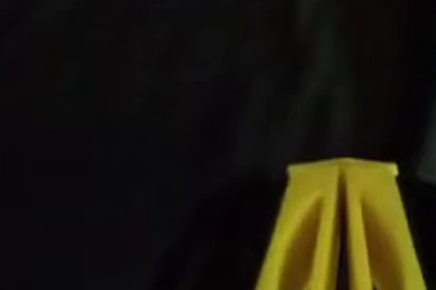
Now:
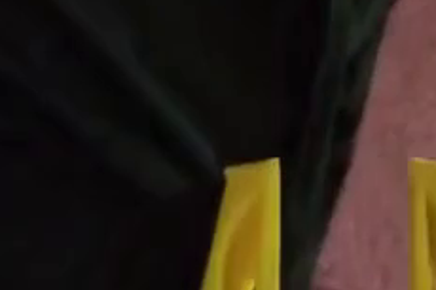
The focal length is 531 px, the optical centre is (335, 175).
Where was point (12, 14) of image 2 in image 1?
out of view
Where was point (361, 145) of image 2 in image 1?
out of view
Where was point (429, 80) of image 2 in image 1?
out of view
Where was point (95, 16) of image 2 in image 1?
out of view
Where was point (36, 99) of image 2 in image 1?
out of view
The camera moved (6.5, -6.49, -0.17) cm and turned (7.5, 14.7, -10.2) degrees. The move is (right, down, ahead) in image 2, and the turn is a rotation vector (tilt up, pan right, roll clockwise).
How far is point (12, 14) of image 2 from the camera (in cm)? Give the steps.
Match in image 1: out of view, so can't triangulate
Estimated depth ≈ 24.6 cm
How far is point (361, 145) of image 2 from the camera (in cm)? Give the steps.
Match in image 1: out of view, so can't triangulate
Estimated depth ≈ 28.1 cm
